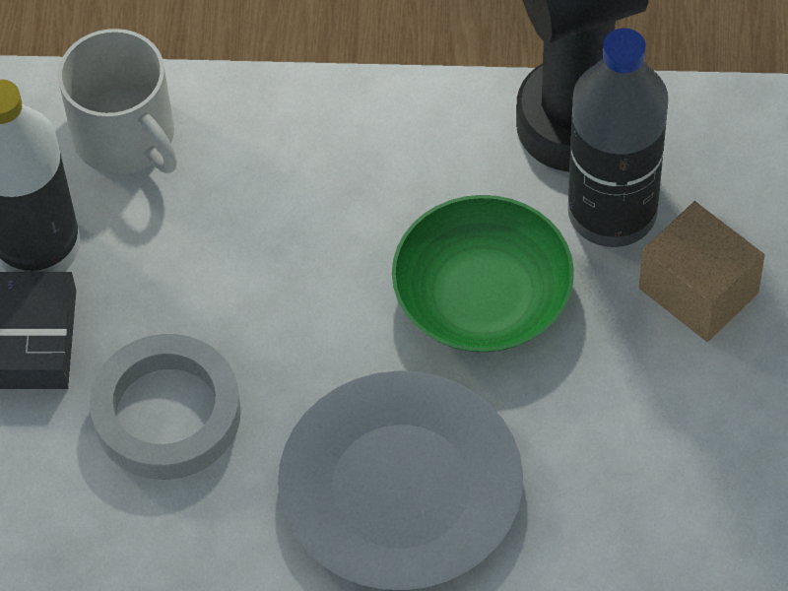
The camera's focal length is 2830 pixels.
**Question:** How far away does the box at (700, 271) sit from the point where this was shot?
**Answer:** 2.09 m

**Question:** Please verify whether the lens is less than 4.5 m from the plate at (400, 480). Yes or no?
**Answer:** yes

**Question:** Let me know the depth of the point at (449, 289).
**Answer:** 2.16 m

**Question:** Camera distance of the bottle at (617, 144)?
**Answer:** 2.05 m

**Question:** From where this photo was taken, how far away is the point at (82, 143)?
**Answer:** 2.20 m

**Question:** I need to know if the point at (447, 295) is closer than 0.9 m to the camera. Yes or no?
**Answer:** no

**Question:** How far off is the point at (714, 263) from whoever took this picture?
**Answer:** 2.10 m

